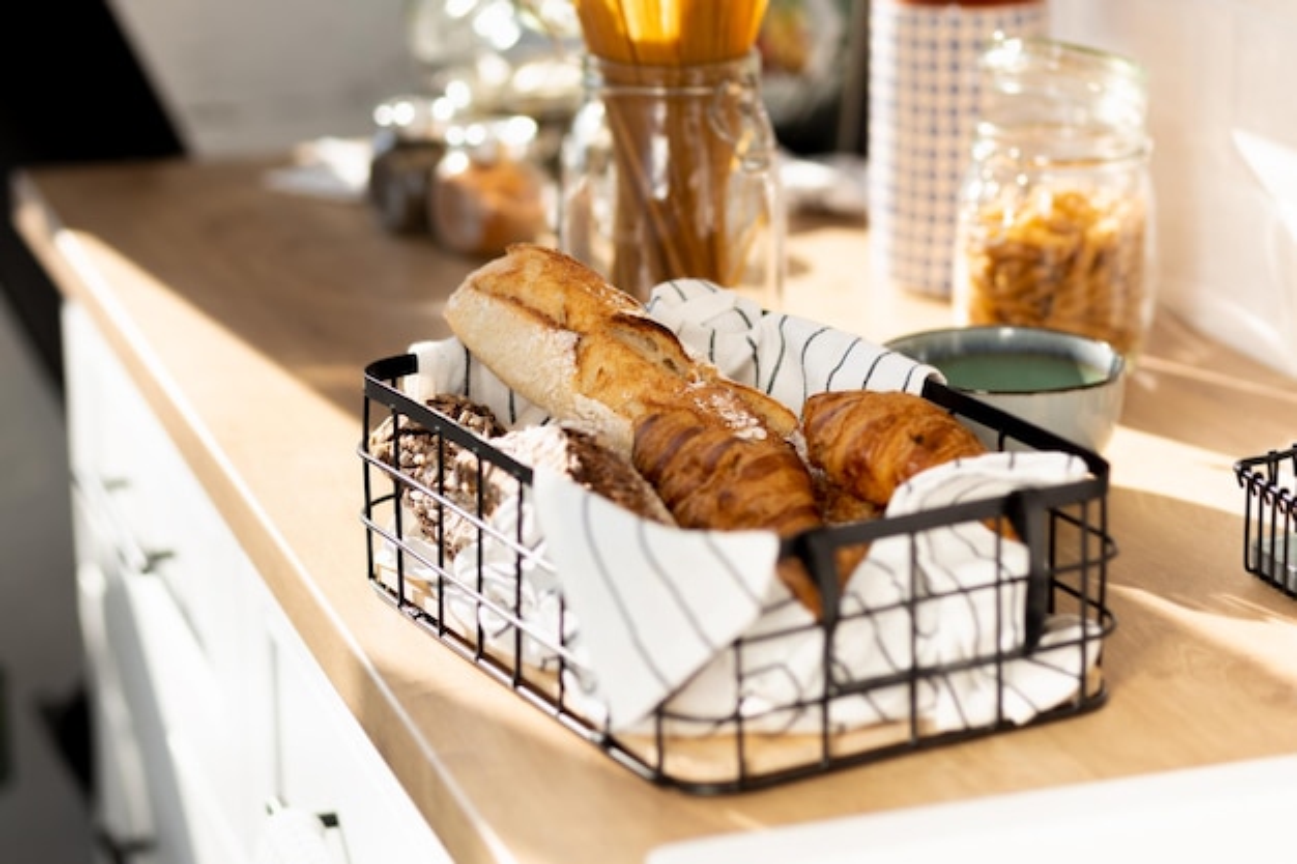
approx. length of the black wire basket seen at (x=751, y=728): 34cm
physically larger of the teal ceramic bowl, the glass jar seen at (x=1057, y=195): the glass jar
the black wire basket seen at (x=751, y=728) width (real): 21cm
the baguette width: 7cm
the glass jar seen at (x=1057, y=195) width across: 12cm
